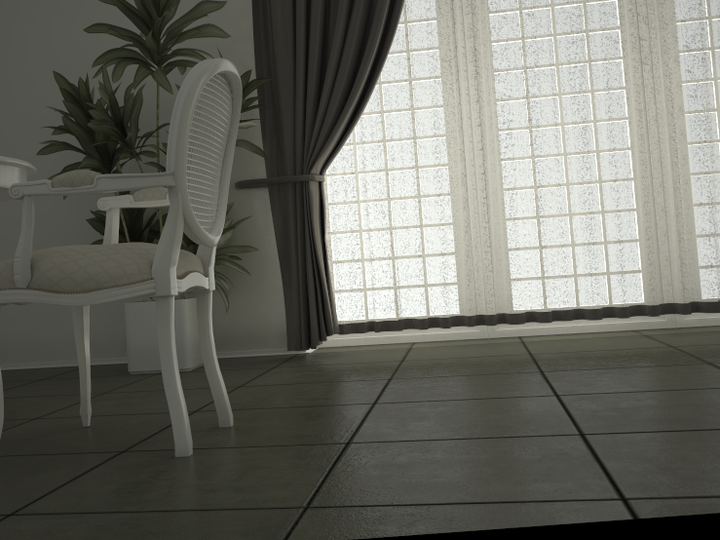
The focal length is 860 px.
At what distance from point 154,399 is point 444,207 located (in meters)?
1.99

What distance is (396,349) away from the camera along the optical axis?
15.2 ft

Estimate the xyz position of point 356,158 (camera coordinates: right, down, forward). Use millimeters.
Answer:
(-21, -609, 4671)

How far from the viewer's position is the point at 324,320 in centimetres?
453

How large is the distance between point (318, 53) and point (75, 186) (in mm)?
2525

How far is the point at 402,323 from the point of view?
4638 millimetres

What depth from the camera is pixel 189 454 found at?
2.22 meters

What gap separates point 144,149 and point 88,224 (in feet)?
1.79

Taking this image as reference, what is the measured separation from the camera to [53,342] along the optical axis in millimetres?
4940

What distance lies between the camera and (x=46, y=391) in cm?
380

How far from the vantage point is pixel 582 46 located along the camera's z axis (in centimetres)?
445

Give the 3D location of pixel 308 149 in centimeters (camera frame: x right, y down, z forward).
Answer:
(-27, -63, 445)

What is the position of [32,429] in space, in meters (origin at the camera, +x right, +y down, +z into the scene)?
(-1.07, 0.52, 2.79)

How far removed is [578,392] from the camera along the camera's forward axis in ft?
9.27

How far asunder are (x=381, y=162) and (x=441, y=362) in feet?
4.13

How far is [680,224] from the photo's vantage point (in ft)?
14.4

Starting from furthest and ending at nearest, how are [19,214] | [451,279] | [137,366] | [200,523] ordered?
1. [19,214]
2. [451,279]
3. [137,366]
4. [200,523]

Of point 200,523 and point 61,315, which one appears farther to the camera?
point 61,315

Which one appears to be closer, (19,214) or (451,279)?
(451,279)

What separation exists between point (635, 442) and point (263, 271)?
2991 mm

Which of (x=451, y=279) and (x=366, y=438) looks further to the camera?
(x=451, y=279)

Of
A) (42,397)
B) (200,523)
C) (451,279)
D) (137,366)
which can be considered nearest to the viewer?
(200,523)

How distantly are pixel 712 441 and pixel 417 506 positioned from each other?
31.4 inches
